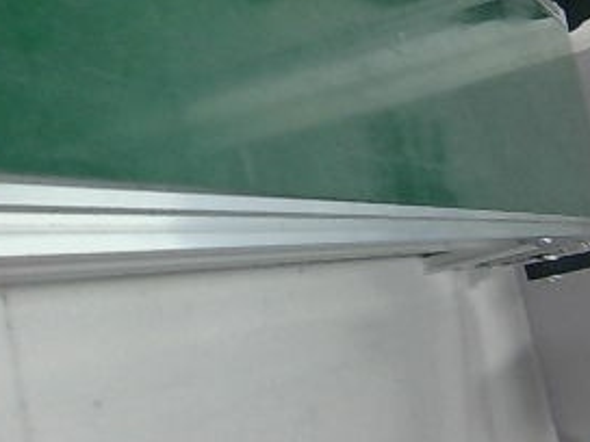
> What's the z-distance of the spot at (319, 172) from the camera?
424 mm
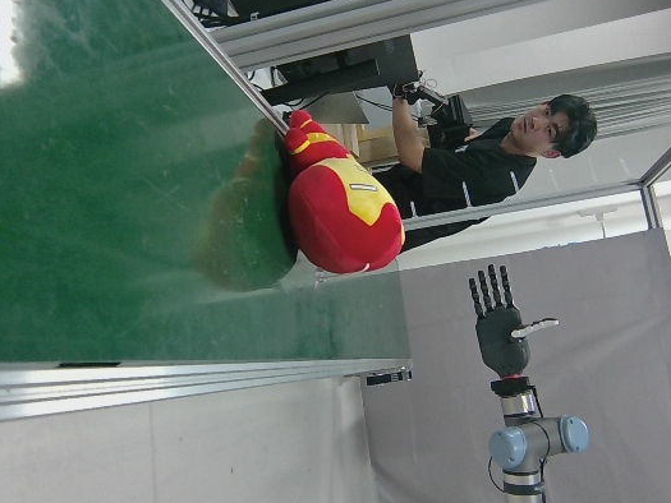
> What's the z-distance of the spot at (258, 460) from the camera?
964 mm
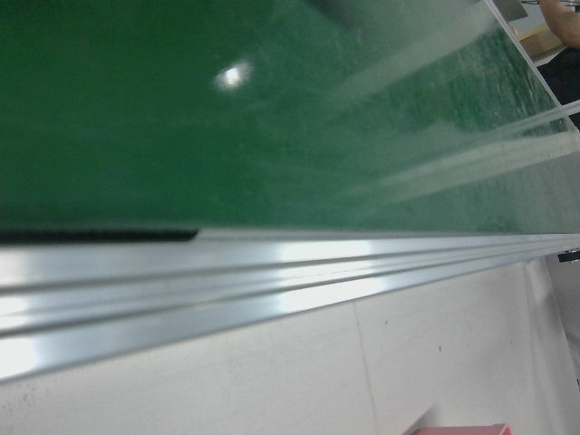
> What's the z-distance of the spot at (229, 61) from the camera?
107 mm
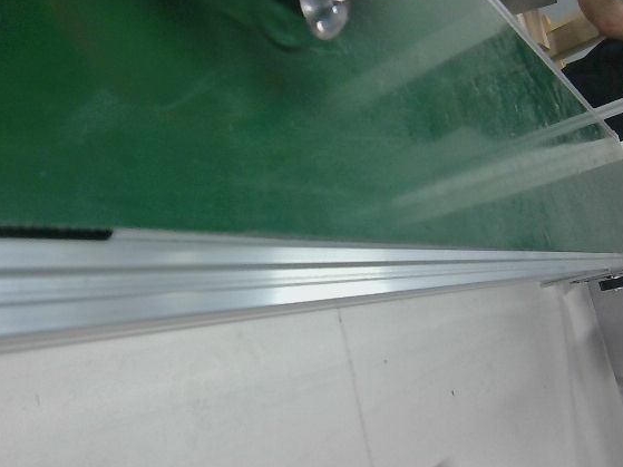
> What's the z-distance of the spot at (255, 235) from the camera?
149 mm
